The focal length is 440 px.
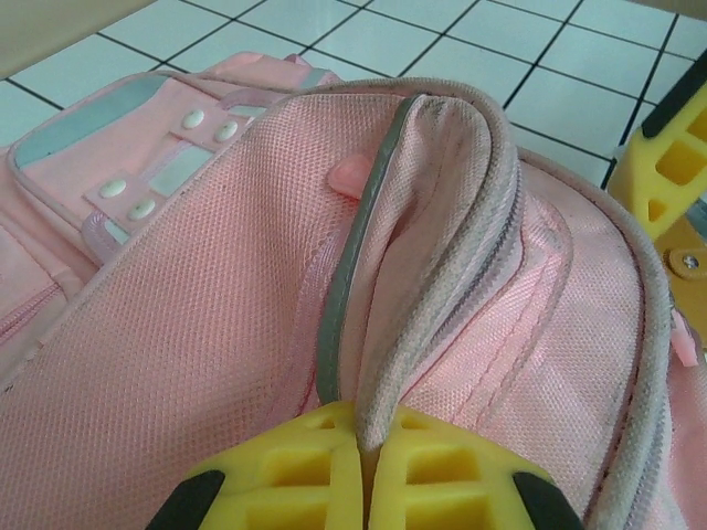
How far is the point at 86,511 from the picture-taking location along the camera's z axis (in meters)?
0.120

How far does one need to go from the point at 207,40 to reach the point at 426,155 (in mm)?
408

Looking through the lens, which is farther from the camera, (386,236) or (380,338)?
(386,236)

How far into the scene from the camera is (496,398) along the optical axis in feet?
0.322

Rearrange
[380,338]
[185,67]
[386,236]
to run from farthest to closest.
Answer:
1. [185,67]
2. [386,236]
3. [380,338]

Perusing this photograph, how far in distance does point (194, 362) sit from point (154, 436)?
0.023 meters

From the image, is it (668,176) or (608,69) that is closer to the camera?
(668,176)

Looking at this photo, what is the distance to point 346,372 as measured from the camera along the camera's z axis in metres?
0.105

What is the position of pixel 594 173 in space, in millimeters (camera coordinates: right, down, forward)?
(190, -73, 339)

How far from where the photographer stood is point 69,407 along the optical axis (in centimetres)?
13.1

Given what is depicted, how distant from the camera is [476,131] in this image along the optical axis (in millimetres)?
116

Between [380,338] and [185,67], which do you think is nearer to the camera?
[380,338]

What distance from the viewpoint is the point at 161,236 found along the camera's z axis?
0.154 metres

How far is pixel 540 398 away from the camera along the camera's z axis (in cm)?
9.8

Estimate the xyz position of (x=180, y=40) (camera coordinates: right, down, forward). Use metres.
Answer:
(-0.173, -0.231, 0.440)

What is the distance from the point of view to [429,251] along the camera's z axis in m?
0.095

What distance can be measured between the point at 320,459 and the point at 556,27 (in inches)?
21.38

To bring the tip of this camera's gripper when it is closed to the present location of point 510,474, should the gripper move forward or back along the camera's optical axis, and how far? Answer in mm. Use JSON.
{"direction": "back", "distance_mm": 30}

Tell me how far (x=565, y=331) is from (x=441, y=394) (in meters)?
0.036

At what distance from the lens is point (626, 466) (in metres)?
0.087

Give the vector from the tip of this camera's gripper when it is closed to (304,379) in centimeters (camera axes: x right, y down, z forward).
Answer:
(-1.5, -0.2, 3.2)

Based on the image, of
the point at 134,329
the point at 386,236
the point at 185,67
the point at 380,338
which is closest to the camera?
the point at 380,338

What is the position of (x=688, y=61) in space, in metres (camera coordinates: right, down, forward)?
(0.338, -0.207, 0.434)

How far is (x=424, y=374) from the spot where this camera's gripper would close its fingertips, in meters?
0.018

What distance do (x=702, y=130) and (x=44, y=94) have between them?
468 mm

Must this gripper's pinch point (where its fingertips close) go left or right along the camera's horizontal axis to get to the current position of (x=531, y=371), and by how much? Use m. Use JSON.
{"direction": "right", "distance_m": 0.040}

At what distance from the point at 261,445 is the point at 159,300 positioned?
8.9 centimetres
